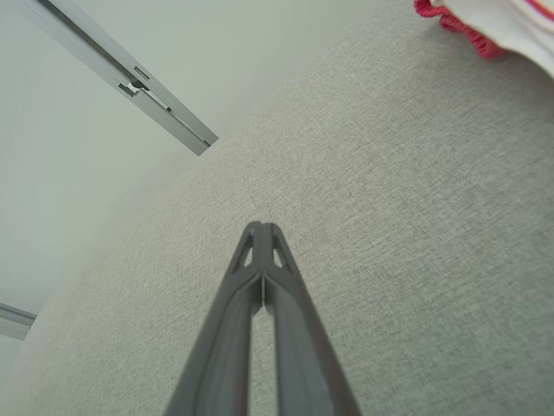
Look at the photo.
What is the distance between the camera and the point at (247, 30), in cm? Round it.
41cm.
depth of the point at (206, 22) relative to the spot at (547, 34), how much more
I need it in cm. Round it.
27cm.
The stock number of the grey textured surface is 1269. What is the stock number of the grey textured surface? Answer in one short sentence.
The grey textured surface's stock number is 1269.
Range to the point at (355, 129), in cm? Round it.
22cm.
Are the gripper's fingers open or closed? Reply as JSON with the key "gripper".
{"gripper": "closed"}
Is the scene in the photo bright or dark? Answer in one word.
Bright
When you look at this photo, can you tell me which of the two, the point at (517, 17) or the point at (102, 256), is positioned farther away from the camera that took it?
The point at (102, 256).
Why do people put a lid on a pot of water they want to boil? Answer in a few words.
To make it boil faster
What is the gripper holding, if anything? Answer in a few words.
Nothing at all
